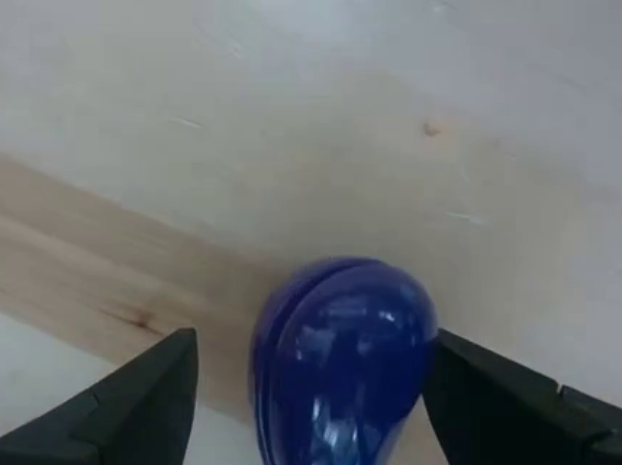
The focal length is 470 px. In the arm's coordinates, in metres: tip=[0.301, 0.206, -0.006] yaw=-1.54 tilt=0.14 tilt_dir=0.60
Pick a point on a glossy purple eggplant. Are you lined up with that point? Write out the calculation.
Glossy purple eggplant: pixel (345, 331)
Spot straight below the gripper: (308, 343)
Offset right in the picture ≈ 0.006 m
Offset up in the picture ≈ 0.011 m
Picture right, in the arm's axes = (cos(yaw), sin(yaw)) = (cos(-1.54), sin(-1.54)) = (0.031, -1.000)
Picture up, in the arm's axes = (-sin(yaw), cos(yaw)) = (1.000, 0.031)
Move = offset right · picture right + offset up · picture up = 0.006 · (0.031, -1.000) + 0.011 · (1.000, 0.031) = (0.011, -0.006) m
Target = tip + move = (0.301, 0.206) + (0.011, -0.006) = (0.312, 0.200) m
Length of the move = √(0.011² + (-0.006)²) = 0.013 m
Lined up (within 0.02 m)? 0.013 < 0.02, so yes
